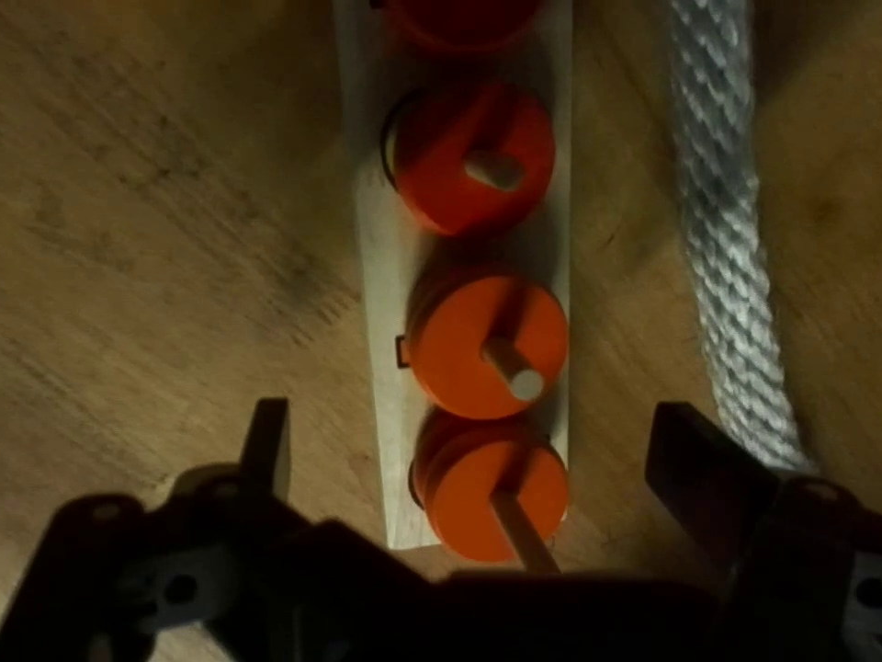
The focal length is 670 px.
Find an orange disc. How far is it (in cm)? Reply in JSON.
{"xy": [483, 118], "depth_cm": 14.4}
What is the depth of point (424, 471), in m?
0.171
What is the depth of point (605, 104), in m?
0.170
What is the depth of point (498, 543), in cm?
16.6
